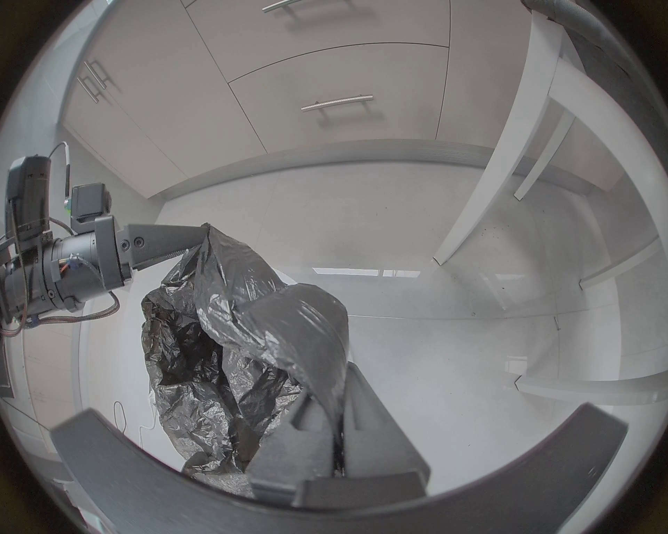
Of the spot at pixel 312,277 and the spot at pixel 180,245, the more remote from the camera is the spot at pixel 312,277.
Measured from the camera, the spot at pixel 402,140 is 41.8 cm away.
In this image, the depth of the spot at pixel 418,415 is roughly 26.3 cm.
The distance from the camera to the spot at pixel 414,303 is 34.4 cm.
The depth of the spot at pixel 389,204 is 43.8 cm.
